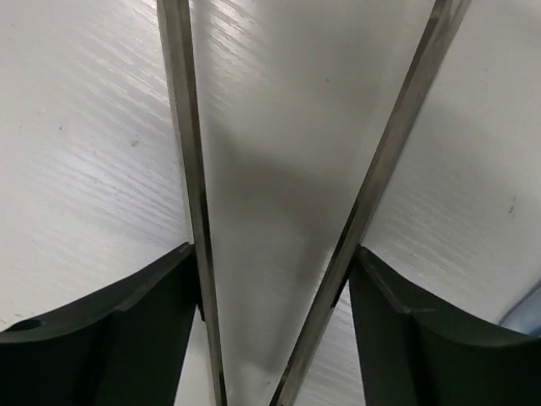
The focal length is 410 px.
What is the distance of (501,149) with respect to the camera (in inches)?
5.15

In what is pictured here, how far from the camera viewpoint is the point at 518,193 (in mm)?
136

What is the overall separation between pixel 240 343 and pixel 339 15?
12.6 centimetres

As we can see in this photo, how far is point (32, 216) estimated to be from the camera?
5.84 inches

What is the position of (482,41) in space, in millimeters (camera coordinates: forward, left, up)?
(119, -63, 48)

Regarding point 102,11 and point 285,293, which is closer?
point 102,11

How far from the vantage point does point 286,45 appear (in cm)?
12.2

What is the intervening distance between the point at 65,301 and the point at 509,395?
160 mm

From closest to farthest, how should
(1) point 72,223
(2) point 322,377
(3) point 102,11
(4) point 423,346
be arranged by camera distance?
1. (4) point 423,346
2. (3) point 102,11
3. (1) point 72,223
4. (2) point 322,377

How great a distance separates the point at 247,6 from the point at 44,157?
8.3 centimetres

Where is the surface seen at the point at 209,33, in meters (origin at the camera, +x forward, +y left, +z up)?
(0.122, 0.018, 0.050)

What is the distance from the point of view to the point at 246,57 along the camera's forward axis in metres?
0.124

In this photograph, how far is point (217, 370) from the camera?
0.564ft

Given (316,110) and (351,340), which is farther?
(351,340)

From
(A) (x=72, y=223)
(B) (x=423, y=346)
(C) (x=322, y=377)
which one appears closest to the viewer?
(B) (x=423, y=346)

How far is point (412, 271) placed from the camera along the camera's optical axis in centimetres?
15.0

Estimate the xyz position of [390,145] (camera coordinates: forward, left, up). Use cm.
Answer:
(13.2, -4.0, 1.9)

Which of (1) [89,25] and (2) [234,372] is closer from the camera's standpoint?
(1) [89,25]

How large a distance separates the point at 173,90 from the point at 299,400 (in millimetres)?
137

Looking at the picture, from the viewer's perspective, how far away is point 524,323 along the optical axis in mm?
149

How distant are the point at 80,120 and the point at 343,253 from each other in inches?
3.93

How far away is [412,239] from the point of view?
145 millimetres

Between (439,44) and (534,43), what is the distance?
0.093 ft
